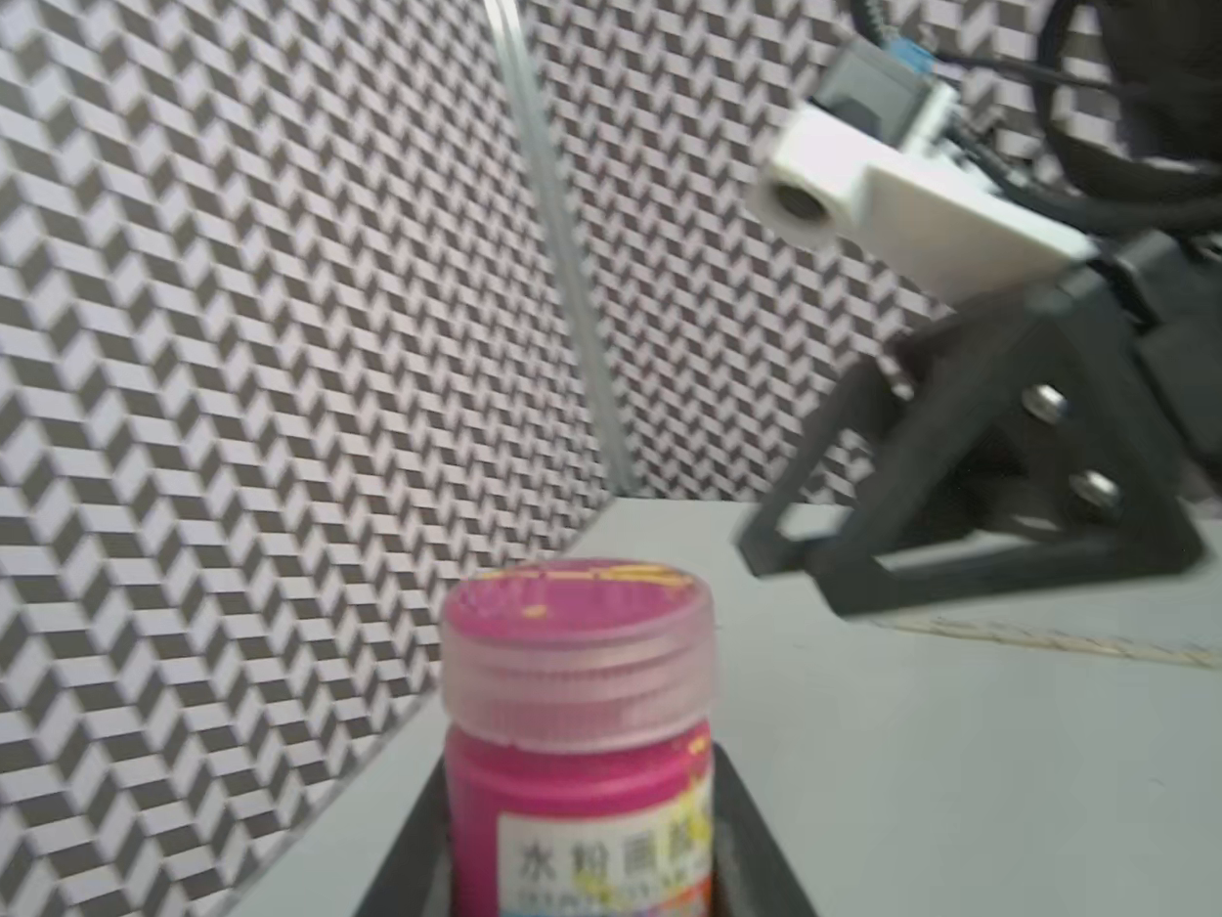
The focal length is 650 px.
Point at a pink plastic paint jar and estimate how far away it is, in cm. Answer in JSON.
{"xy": [573, 645], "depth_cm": 6.9}
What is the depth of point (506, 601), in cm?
7.9
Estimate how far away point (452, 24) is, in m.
0.696
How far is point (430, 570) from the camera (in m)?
0.647
